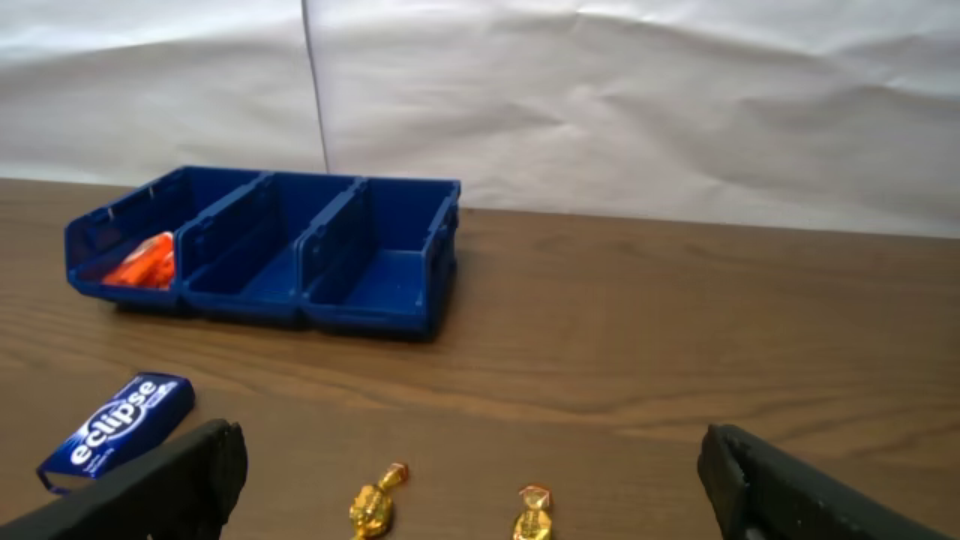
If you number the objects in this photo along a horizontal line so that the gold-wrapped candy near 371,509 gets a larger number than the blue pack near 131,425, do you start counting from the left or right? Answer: left
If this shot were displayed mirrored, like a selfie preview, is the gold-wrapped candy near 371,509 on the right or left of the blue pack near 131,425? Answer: left
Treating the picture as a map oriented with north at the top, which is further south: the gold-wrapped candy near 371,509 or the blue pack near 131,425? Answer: the gold-wrapped candy
